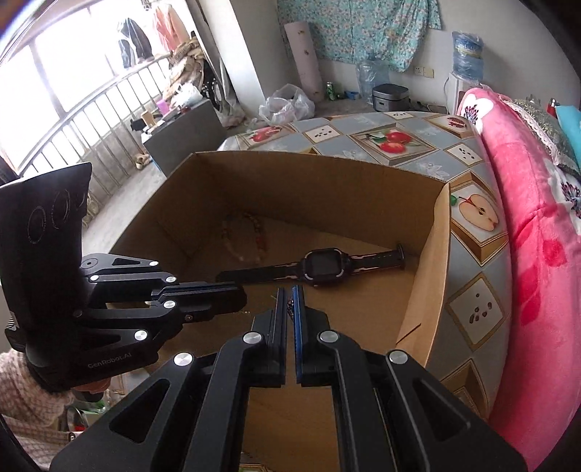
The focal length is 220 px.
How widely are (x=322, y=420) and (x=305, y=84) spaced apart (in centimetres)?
212.8

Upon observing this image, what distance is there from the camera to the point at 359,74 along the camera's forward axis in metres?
1.369

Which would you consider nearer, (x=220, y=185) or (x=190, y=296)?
(x=190, y=296)

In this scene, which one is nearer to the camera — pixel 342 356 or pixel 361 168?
pixel 342 356

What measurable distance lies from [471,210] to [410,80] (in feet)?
6.139

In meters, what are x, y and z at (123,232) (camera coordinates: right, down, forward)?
(-0.191, -0.009, 0.208)

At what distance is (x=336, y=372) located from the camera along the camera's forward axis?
63 mm

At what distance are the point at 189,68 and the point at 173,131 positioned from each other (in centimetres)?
75.1

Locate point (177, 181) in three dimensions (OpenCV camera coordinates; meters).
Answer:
(-0.145, -0.078, 0.261)

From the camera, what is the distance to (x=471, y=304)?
0.171 m

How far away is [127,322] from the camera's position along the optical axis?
0.299 feet

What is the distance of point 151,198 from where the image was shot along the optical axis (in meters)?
0.233

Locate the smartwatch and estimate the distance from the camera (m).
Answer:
(321,267), 0.237 m

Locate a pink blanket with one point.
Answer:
(537,254)

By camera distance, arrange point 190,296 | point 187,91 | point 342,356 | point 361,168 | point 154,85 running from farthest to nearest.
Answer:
point 154,85 → point 187,91 → point 361,168 → point 190,296 → point 342,356

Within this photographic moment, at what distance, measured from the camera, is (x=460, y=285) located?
0.188 metres

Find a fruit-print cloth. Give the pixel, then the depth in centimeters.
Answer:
(395, 142), 36.4 centimeters

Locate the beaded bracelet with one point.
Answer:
(247, 238)

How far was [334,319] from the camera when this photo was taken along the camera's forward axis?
0.214 m

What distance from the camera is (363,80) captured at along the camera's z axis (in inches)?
54.39

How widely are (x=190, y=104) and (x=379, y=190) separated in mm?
1674
